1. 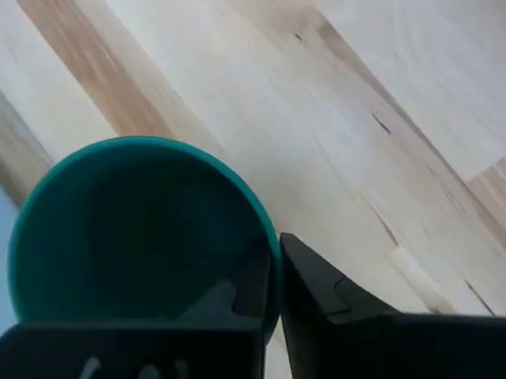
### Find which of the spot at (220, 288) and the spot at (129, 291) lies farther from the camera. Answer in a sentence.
Of the spot at (220, 288) and the spot at (129, 291), the one with the larger depth is the spot at (129, 291).

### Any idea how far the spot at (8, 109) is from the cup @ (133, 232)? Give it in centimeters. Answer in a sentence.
The spot at (8, 109) and the cup @ (133, 232) sit about 15.2 cm from each other.

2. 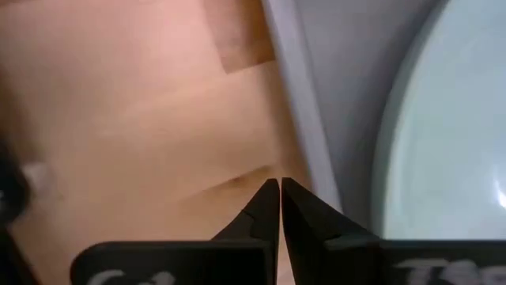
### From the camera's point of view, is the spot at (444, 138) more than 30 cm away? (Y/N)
N

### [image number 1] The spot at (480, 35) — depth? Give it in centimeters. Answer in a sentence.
The camera is separated from the spot at (480, 35) by 18.8 cm.

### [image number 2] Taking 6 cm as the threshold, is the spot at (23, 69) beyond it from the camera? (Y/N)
Y

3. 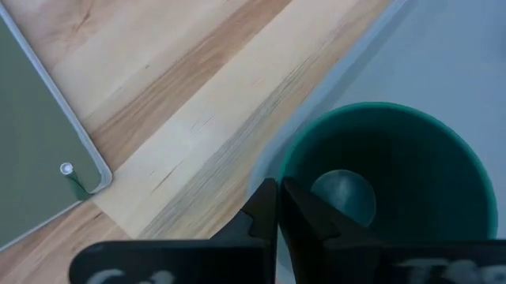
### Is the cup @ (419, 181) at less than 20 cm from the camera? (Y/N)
Y

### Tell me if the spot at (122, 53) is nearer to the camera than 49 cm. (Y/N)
Y

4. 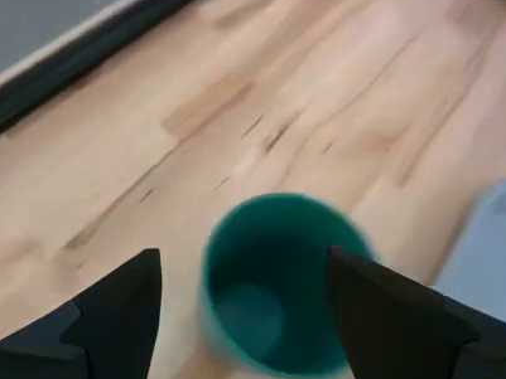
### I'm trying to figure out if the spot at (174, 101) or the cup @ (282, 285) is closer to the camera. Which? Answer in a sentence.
Of the spot at (174, 101) and the cup @ (282, 285), the shallower in depth is the cup @ (282, 285).

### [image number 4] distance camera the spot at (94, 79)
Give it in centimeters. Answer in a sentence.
The distance from the camera to the spot at (94, 79) is 32.1 cm.

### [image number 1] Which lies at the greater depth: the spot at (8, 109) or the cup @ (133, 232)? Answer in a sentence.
Between the spot at (8, 109) and the cup @ (133, 232), the greater distance from the camera belongs to the spot at (8, 109).

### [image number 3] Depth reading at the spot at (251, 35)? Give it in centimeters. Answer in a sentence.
The estimated depth of the spot at (251, 35) from the camera is 22.4 cm.

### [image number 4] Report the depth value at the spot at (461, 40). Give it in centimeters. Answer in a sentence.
The spot at (461, 40) appears at a camera distance of 45.0 cm.

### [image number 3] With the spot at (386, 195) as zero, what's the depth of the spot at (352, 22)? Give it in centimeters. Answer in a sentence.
With the spot at (386, 195) set to zero depth, the spot at (352, 22) sits at 8.7 cm.

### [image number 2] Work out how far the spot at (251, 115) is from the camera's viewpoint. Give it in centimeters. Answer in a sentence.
The spot at (251, 115) lies at roughly 11.5 cm from the camera.

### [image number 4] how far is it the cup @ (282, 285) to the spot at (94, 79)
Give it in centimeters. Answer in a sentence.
From the cup @ (282, 285) to the spot at (94, 79) it is 21.9 cm.

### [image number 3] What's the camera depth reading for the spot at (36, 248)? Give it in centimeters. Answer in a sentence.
The distance from the camera to the spot at (36, 248) is 17.8 cm.

